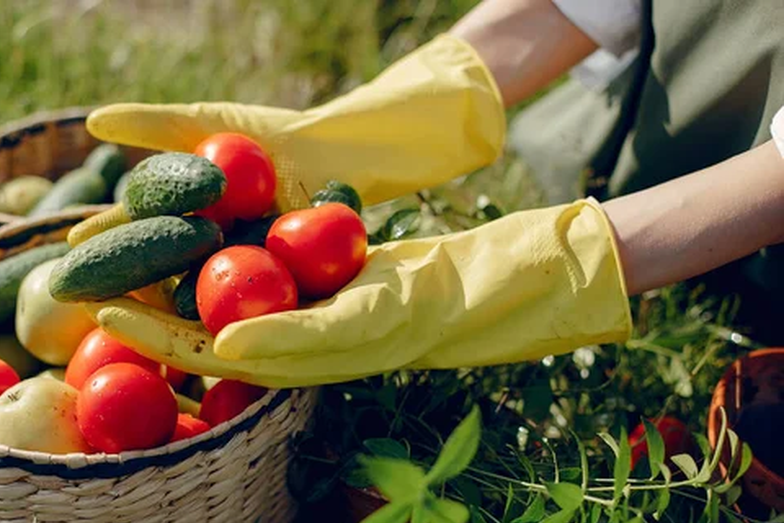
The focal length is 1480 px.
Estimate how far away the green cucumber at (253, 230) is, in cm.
97.0
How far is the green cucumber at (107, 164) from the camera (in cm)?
122.3
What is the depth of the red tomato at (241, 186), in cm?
96.8
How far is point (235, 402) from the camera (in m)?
0.927
